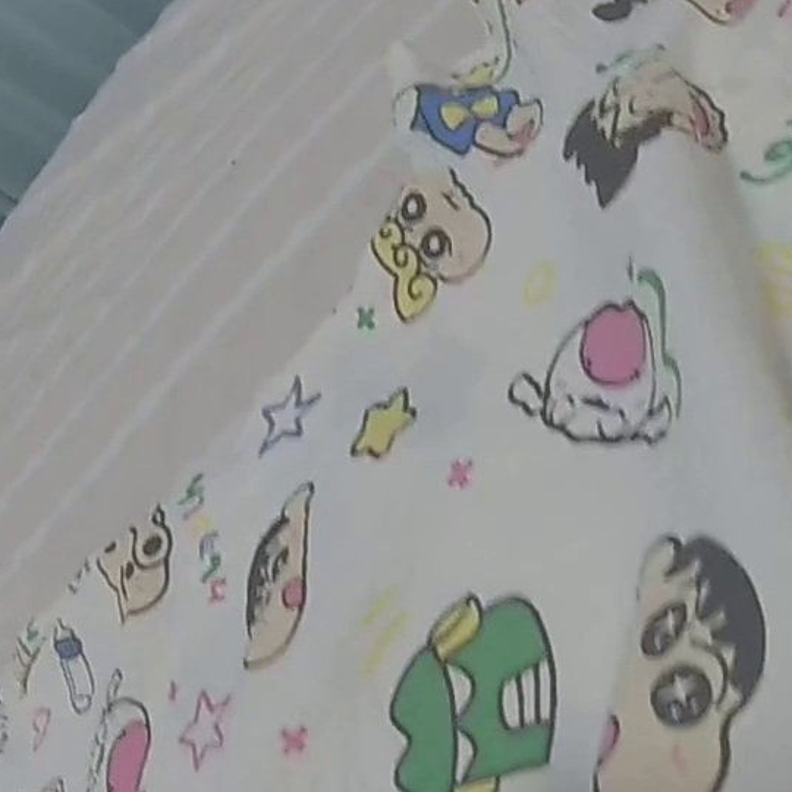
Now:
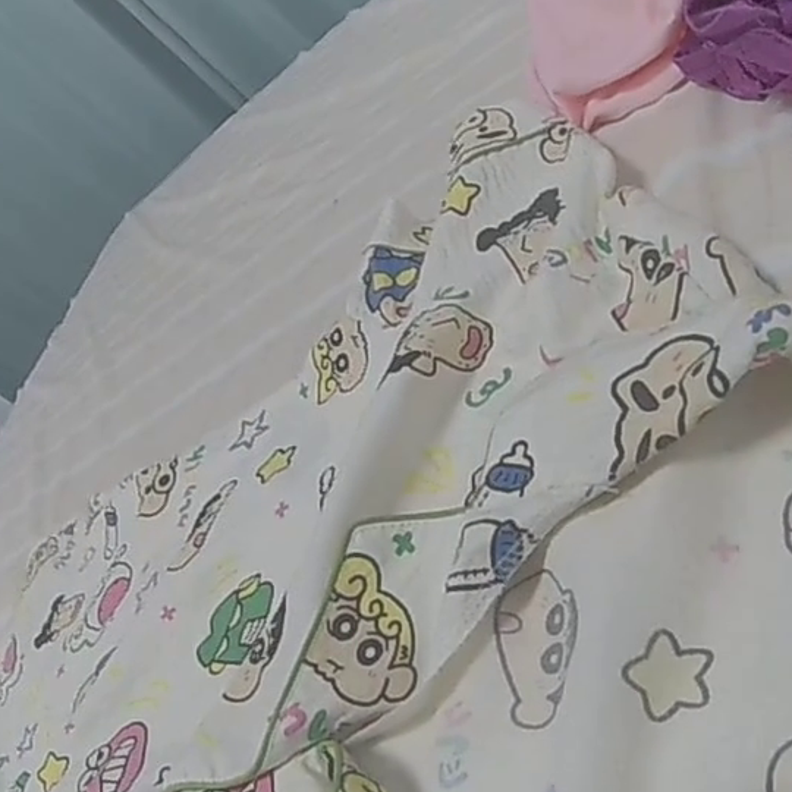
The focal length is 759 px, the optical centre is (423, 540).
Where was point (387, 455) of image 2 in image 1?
[734, 259]
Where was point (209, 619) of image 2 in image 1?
[389, 717]
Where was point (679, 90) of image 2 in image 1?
out of view
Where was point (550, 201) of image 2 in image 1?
out of view
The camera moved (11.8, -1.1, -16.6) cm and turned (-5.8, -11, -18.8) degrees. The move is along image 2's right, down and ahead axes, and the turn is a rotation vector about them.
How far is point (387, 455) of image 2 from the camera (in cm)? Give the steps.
Match in image 1: (734, 259)
Lens distortion: too large to triangulate
Estimated depth ≈ 28.8 cm
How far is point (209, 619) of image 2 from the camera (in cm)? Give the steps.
Match in image 1: (389, 717)
Lens distortion: small
Corrected for the turn = (389, 717) rotated by (5.8, 11, 18.8) degrees = (490, 643)
Parallax in x = 490 − 209 = 281 px
Pixels from centre = 490 − 423 = 67 px
Depth = (focal length × move right − pixels from centre × move ahead) ÷ parallax = (759 × 11.8 − 67 × (-16.6)) ÷ 281 = (8956.2 − (-1112.2)) ÷ 281 = 10068.4 ÷ 281 = 35.8 cm
